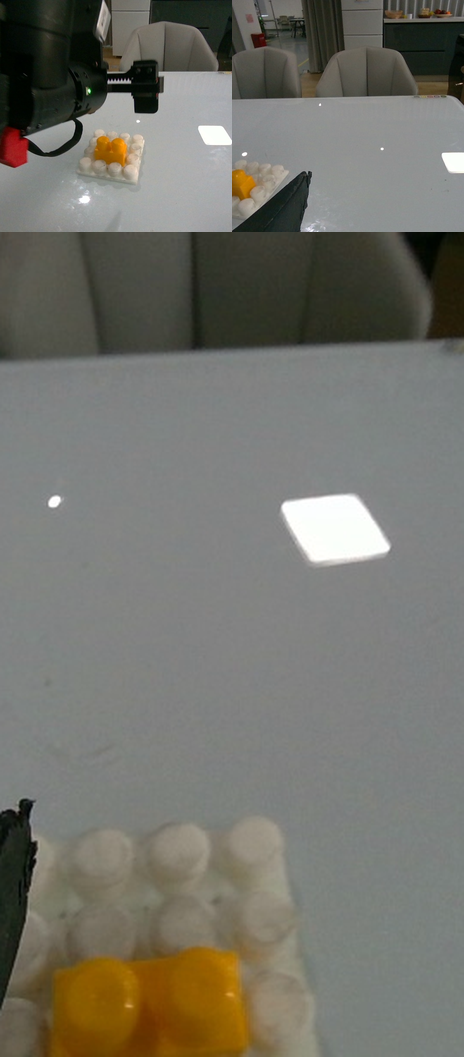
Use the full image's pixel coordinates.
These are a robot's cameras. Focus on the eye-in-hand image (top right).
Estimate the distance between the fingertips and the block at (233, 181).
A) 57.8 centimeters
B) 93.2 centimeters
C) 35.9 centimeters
C
